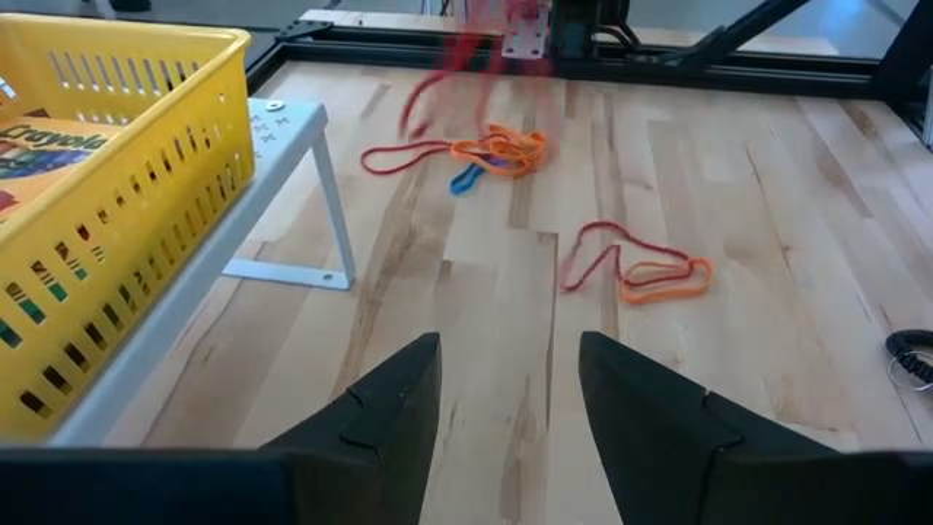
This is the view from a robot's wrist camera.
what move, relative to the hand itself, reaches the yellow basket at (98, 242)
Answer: The displacement from the fingertips to the yellow basket in the end-effector frame is 0.111 m left, 0.018 m up and 0.024 m forward.
